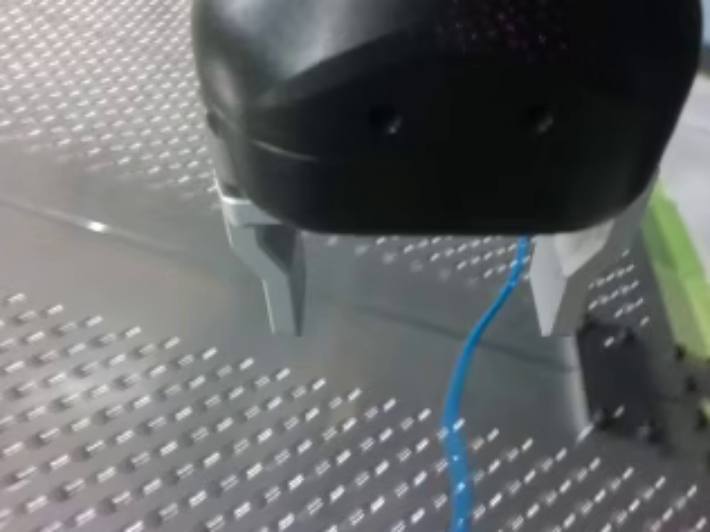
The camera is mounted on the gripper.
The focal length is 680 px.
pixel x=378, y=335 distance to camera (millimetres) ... 402
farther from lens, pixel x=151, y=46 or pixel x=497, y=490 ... pixel x=151, y=46
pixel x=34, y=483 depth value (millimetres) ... 282
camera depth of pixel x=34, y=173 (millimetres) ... 426
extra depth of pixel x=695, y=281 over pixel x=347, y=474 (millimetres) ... 220
